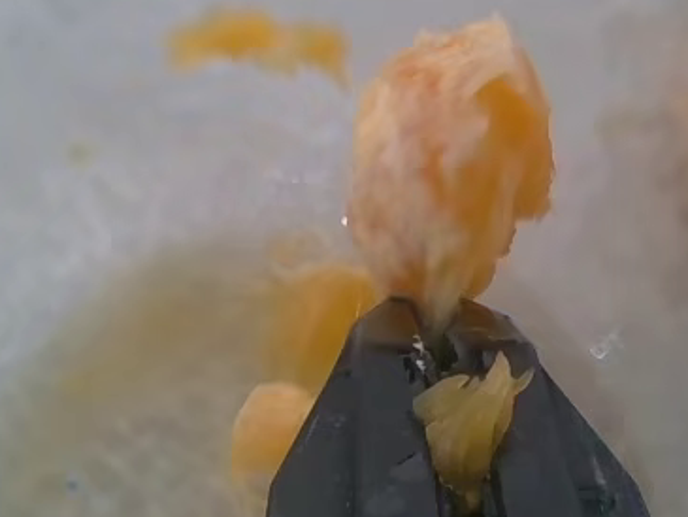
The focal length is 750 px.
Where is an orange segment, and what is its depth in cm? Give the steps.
Location: (455, 150)
Opposite edges: (366, 262), (528, 59)
Span in the image = sqrt((528 - 366)**2 + (262 - 59)**2) = 260 px
Physical span ~ 3.3 cm
Distance from the camera = focal length * physical span / span in the image = 750 * 3.3 / 260 = 9.5 cm
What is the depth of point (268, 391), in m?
0.134
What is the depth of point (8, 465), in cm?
13.5
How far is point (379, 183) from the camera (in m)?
0.094
